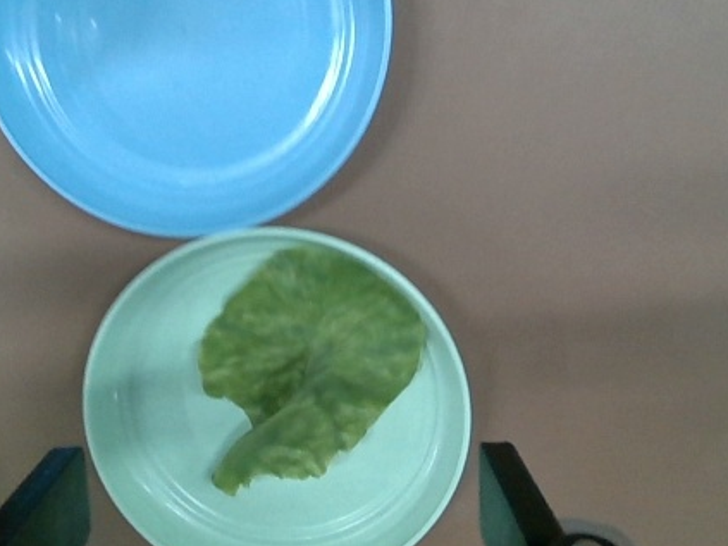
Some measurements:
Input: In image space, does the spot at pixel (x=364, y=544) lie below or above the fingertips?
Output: In the picture, the spot at pixel (x=364, y=544) is below the fingertips.
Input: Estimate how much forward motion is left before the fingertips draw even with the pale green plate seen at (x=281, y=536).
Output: The pale green plate seen at (x=281, y=536) is 187 millimetres ahead.
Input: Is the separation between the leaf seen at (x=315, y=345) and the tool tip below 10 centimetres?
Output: no
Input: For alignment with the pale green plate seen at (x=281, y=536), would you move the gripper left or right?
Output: That's left.
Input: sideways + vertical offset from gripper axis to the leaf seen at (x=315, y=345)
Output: To center the leaf seen at (x=315, y=345) on the tool axis, the gripper moves 5 millimetres to the right and 30 millimetres down.
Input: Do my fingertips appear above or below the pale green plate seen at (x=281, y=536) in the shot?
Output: The fingertips appear above the pale green plate seen at (x=281, y=536) in the shot.
